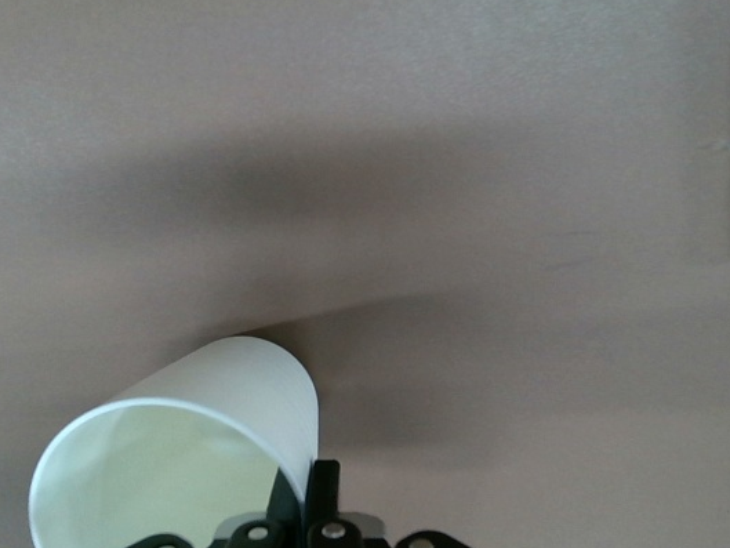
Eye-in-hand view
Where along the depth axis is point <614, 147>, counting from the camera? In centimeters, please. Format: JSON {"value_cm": 17.0}
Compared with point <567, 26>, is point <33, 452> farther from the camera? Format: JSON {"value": true}
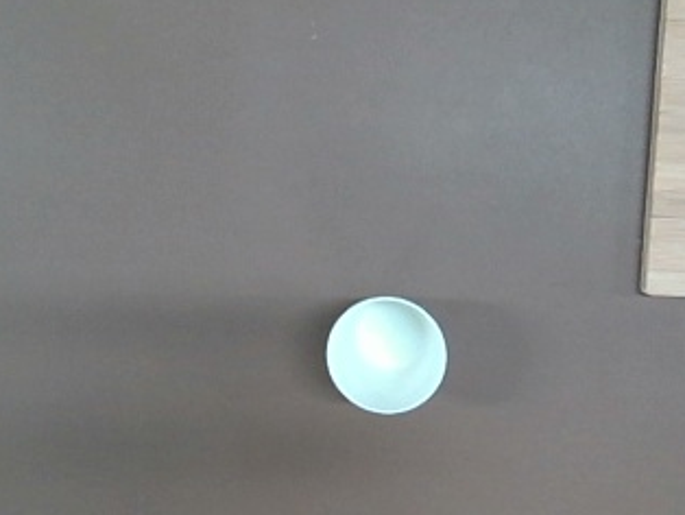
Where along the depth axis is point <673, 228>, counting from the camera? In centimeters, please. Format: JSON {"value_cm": 57.8}
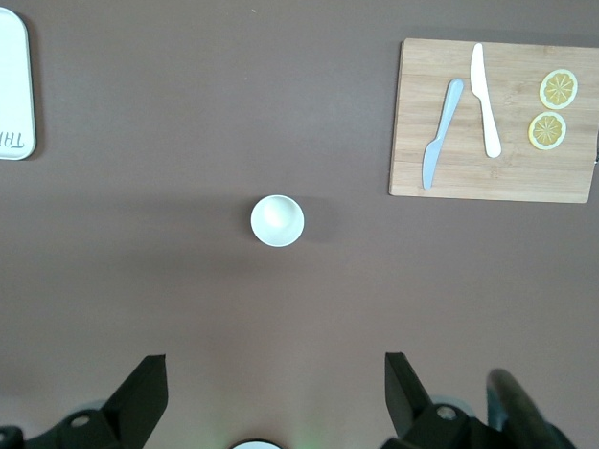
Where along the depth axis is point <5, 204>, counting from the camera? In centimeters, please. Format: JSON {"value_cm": 60.4}
